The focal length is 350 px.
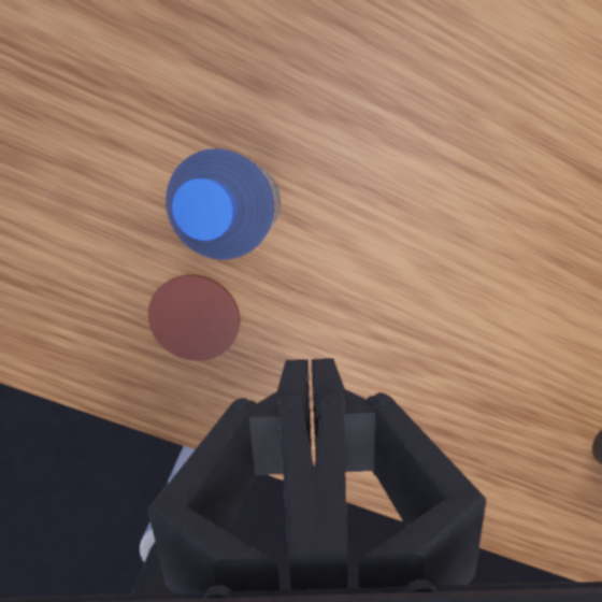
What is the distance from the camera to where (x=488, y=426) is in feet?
1.230

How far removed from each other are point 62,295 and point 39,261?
3.5 cm

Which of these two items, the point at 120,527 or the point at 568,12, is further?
the point at 120,527

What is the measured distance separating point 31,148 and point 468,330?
41.7 centimetres

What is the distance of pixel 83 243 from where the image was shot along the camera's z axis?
12.33 inches

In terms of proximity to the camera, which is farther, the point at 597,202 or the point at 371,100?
the point at 597,202

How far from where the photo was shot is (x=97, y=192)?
30.1 centimetres

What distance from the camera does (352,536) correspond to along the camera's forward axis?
2.492ft

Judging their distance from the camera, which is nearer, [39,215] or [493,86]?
[493,86]

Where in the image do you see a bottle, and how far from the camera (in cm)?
[218,206], 17.6 cm

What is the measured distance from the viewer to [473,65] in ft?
0.901

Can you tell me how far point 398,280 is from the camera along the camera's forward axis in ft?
1.069

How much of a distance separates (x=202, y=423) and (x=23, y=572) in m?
0.382

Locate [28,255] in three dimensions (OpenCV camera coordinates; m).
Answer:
(-0.245, -0.041, 0.316)

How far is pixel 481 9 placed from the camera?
26.4 centimetres

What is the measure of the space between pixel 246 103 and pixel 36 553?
0.658 meters

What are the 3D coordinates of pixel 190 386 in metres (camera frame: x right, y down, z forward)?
(-0.112, 0.087, 0.357)

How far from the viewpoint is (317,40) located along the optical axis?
26.9cm

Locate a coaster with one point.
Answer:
(194, 317)
